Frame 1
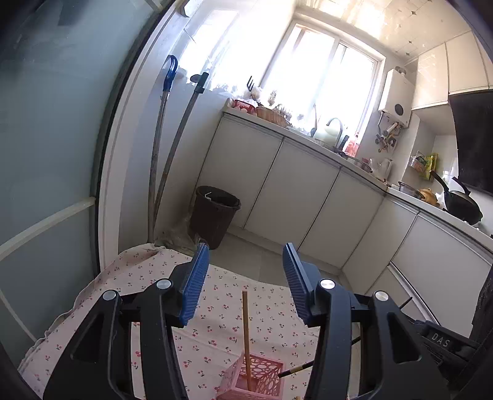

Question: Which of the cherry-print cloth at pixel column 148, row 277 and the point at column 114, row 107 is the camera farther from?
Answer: The cherry-print cloth at pixel column 148, row 277

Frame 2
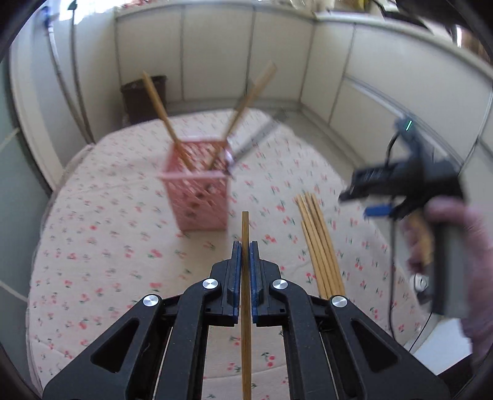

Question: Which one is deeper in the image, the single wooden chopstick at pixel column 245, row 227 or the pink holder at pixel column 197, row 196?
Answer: The pink holder

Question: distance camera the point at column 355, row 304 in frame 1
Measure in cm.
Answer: About 6.0 centimeters

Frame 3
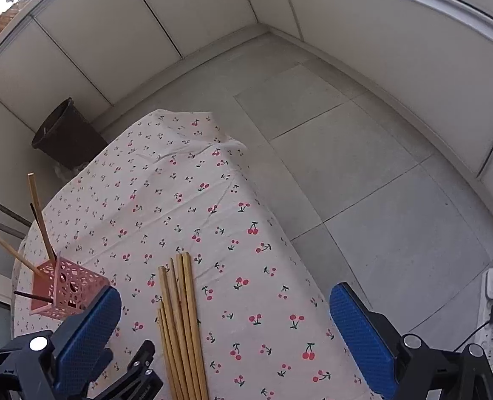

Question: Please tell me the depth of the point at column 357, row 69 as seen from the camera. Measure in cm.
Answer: About 63.5 centimeters

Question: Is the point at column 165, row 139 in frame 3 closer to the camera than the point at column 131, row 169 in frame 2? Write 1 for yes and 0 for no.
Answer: 0

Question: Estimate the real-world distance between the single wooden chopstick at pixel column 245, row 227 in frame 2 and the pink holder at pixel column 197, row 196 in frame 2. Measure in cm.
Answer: About 8.0 centimeters

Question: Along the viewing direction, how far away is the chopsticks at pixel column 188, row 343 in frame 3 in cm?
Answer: About 25.4 centimeters

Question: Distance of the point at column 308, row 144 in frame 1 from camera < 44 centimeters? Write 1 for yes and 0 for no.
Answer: 0

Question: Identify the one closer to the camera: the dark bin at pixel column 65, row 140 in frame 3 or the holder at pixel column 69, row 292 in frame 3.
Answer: The holder

